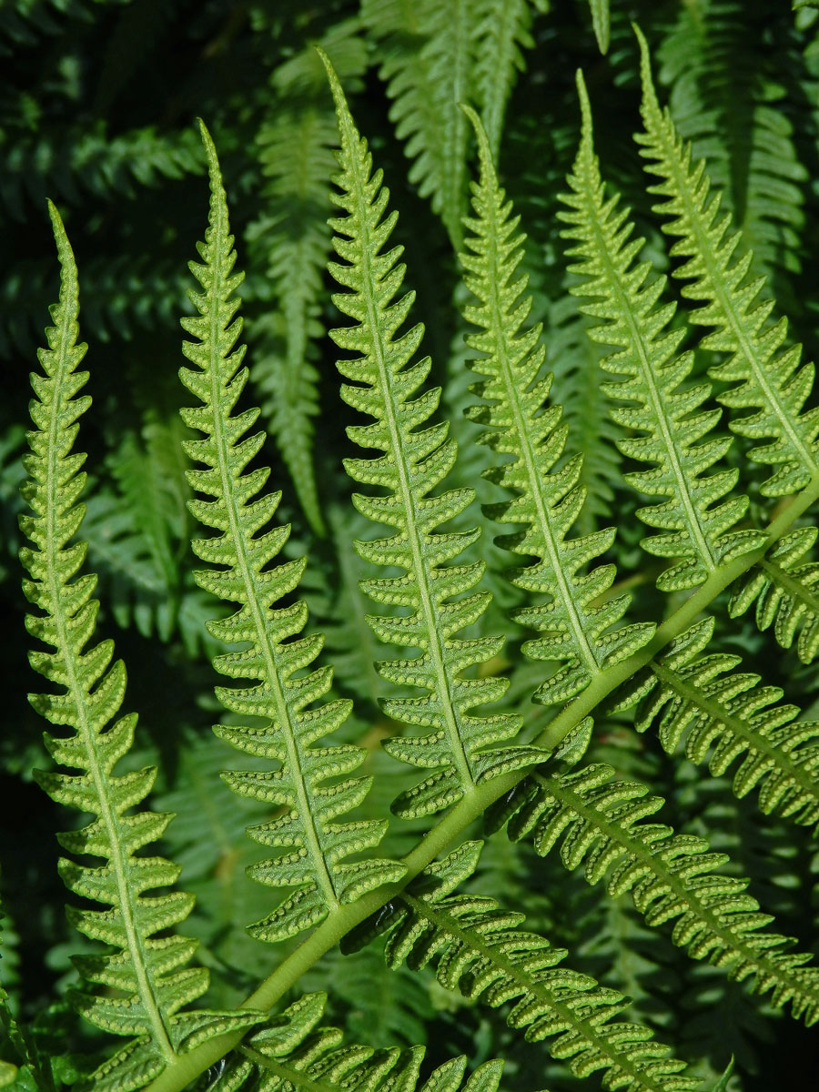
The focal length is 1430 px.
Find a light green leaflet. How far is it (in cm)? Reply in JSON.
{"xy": [267, 622], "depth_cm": 21.0}
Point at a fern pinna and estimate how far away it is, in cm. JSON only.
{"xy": [99, 749], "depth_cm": 20.6}
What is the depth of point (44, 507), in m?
0.207
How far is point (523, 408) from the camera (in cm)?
21.9
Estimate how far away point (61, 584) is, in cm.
20.7
